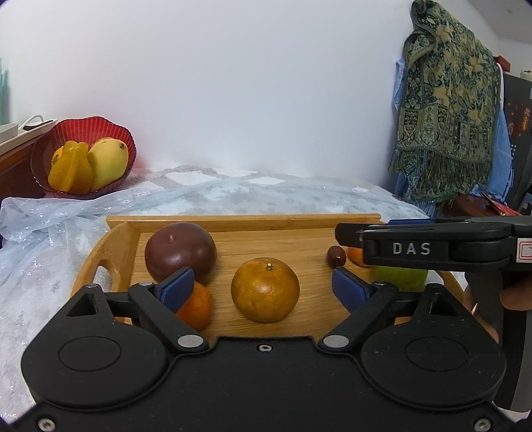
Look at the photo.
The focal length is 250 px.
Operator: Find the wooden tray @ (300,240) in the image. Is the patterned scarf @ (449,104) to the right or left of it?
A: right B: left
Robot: A
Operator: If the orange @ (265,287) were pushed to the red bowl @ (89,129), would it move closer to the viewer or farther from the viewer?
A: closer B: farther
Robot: B
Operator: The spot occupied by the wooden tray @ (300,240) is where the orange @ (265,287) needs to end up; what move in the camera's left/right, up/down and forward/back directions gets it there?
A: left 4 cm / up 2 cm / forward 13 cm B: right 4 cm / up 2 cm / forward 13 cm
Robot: B
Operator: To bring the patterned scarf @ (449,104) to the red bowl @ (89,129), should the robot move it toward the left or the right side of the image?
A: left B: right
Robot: A
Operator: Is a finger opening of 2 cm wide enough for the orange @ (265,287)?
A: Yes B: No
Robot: B
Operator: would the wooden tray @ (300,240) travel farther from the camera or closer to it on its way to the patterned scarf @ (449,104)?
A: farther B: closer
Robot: A
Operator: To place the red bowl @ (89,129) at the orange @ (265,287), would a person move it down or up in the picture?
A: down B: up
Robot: A
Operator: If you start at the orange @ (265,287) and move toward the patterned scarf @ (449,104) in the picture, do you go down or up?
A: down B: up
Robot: B
